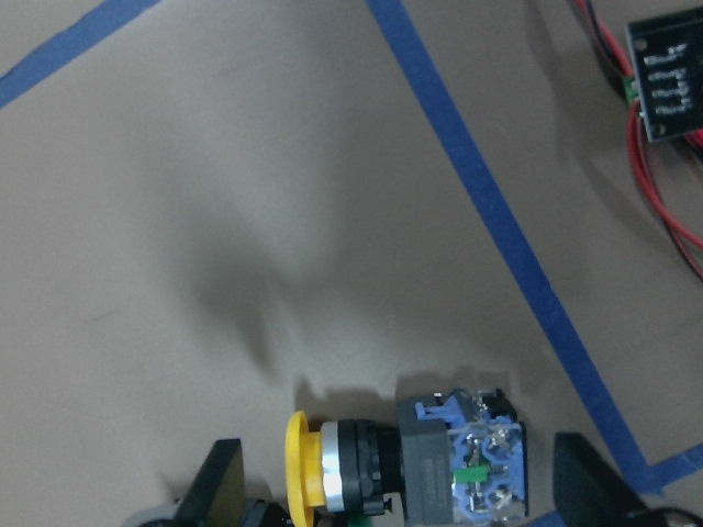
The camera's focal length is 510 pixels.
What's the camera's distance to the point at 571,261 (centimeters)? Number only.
18
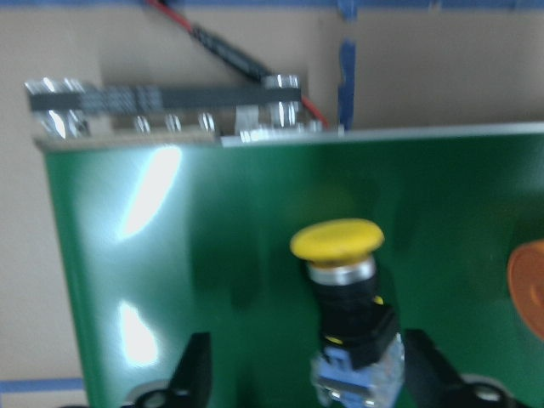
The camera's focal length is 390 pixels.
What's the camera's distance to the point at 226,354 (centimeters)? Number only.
19
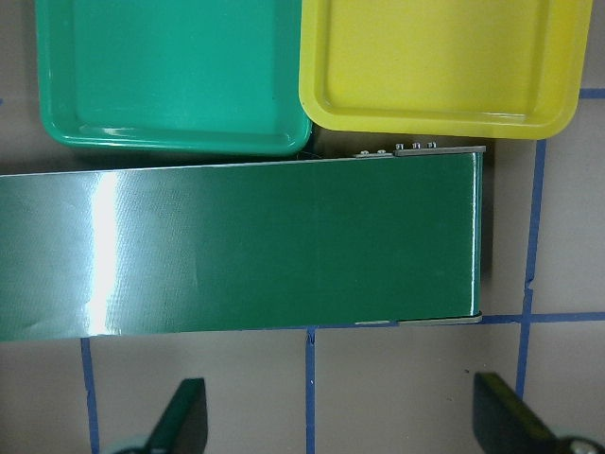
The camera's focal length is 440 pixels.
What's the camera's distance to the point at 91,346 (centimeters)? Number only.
48
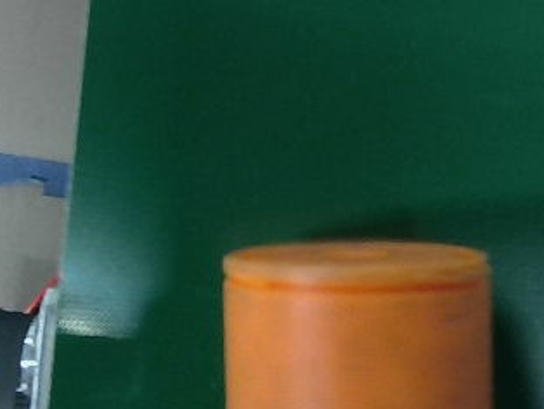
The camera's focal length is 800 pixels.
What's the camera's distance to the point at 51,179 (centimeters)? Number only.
23
